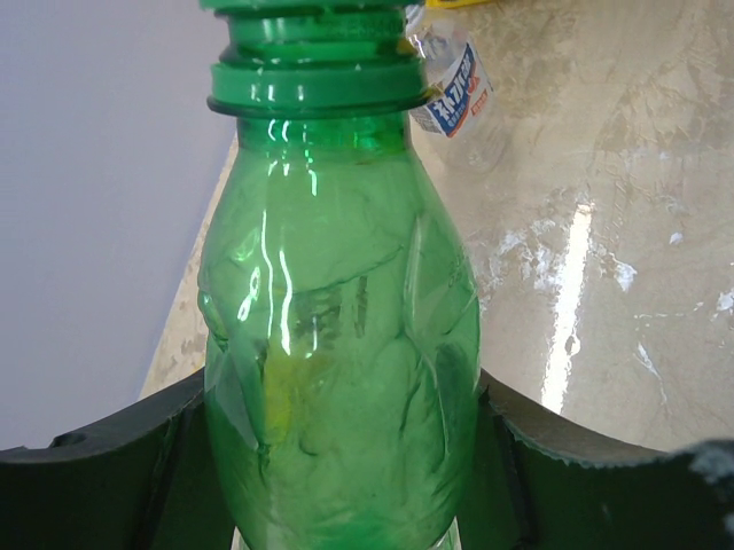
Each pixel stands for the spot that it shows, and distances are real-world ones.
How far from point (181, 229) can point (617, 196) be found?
55.8 centimetres

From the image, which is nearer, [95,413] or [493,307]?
[493,307]

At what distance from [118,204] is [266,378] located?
602mm

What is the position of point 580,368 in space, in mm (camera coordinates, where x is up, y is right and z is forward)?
(-73, 167, 359)

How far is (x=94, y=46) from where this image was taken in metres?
0.534

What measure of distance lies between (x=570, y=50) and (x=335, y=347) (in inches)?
19.83

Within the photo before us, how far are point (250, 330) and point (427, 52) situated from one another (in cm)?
32.1

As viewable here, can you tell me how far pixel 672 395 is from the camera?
1.061 feet

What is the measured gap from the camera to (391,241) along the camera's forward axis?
7.3 cm

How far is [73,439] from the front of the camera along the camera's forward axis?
7.1 centimetres

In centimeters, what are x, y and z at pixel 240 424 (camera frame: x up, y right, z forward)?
(-2.6, -2.4, 7.9)

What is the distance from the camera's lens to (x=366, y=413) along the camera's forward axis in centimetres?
7.2

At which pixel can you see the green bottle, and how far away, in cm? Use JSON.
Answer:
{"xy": [338, 345], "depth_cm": 7.1}

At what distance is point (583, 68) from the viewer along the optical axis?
44.4cm

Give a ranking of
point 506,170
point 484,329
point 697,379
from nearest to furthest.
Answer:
point 697,379 → point 484,329 → point 506,170

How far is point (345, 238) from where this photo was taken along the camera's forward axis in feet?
0.234

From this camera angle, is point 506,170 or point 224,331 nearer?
point 224,331

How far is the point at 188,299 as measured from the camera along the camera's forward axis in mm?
625
